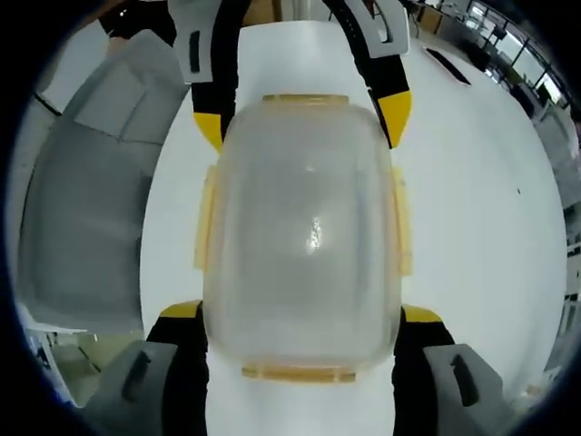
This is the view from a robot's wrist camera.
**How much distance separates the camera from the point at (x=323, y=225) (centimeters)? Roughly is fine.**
Maybe 10 centimeters.

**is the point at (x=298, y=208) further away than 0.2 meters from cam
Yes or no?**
no

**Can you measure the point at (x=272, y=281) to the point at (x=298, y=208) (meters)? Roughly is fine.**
My estimate is 0.04 meters.

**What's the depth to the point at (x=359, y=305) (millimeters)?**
Looks like 84 millimeters.

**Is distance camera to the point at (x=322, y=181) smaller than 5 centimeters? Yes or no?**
no

